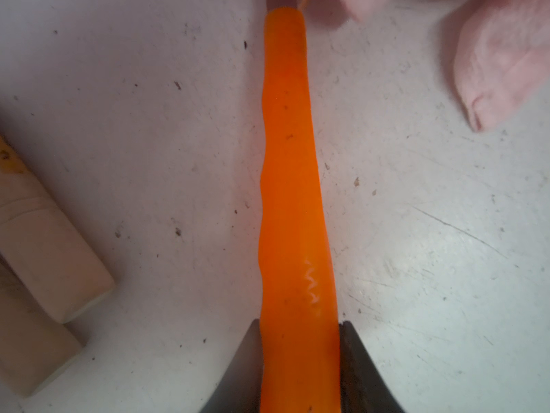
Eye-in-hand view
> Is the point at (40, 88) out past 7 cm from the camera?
yes
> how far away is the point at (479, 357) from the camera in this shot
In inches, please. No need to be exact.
4 in
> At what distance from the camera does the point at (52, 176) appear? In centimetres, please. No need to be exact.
12 cm
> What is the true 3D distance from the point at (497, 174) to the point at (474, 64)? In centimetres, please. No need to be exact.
5 cm
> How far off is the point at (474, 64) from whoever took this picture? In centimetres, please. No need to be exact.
9 cm
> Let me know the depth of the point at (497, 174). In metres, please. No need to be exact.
0.10 m
